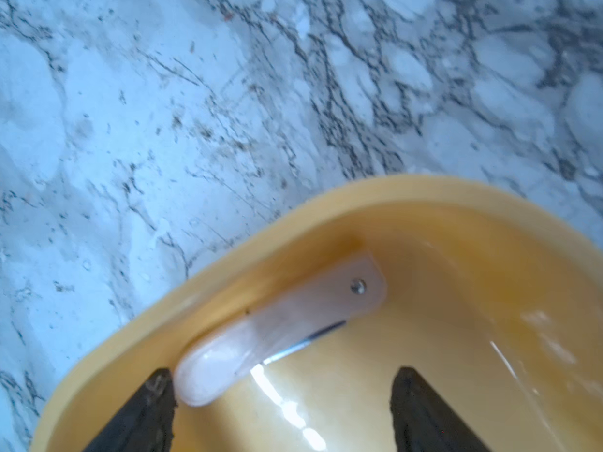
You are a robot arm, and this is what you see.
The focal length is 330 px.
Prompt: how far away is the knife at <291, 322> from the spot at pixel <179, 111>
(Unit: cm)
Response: Around 10.2 centimeters, point to point.

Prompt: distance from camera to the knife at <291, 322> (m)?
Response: Roughly 0.133 meters.

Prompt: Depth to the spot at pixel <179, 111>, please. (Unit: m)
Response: I'd estimate 0.146 meters.

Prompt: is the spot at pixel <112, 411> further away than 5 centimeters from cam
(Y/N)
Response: Y

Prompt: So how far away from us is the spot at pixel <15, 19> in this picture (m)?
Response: 0.154 meters.

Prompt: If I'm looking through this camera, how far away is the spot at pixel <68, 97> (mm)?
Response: I'd estimate 152 millimeters.

